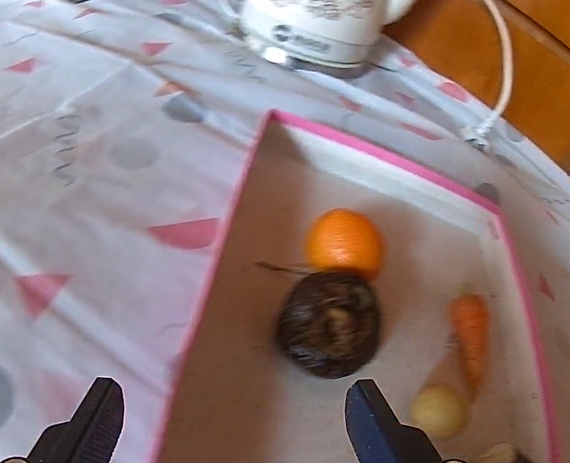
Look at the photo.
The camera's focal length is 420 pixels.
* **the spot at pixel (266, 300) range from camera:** 7.6 inches
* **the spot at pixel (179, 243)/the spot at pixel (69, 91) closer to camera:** the spot at pixel (179, 243)
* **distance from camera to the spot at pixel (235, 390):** 6.2 inches
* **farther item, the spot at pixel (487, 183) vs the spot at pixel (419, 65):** the spot at pixel (419, 65)
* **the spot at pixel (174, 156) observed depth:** 9.7 inches
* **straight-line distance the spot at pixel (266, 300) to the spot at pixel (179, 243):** 2.0 inches
